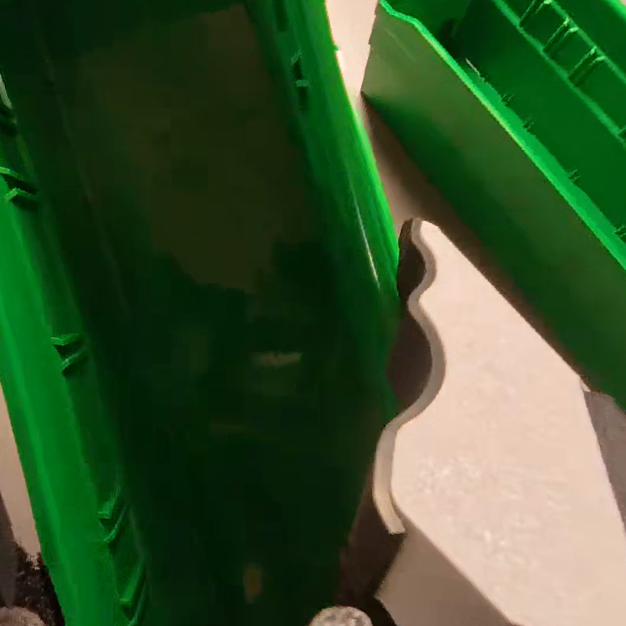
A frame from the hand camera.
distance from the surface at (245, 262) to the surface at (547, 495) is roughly 7 inches
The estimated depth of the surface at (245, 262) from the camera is 9 inches.
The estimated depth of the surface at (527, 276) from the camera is 17 inches.
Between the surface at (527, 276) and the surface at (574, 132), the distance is 4 inches.
